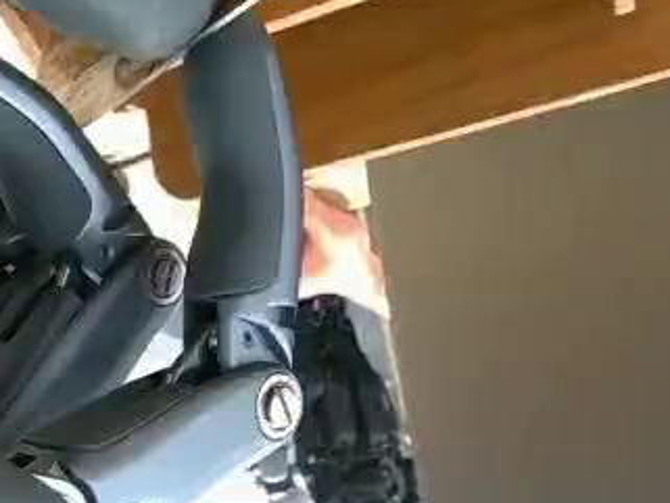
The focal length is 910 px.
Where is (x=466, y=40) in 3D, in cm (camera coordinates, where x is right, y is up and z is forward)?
(2.4, 4.0, 17.5)

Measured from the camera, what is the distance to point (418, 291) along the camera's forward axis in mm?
319

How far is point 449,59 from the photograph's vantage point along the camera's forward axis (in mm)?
175

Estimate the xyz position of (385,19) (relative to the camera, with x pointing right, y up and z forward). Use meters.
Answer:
(0.009, 0.046, 0.180)

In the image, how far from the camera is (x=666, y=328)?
289 millimetres

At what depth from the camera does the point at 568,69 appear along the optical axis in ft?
0.555

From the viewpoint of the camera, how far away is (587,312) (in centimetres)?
29.8

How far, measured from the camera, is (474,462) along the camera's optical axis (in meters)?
0.284

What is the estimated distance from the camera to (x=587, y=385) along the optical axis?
286mm

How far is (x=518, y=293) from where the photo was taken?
308 mm

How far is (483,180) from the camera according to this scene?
33.3 centimetres

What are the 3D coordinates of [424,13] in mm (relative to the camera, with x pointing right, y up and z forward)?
(17, 47, 179)
